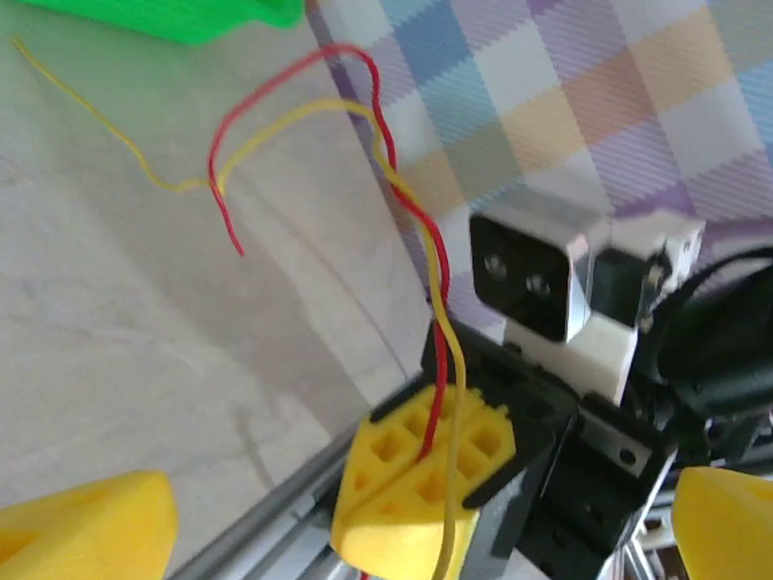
Sideways distance, fingertips to the green basket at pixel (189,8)? Tell me briefly.
=> About 16 cm left, I think.
How far is the green basket from the tool's pointing line, up or down, in the wrist camera image? Tell me briefly.
=> 9 cm up in the wrist view.
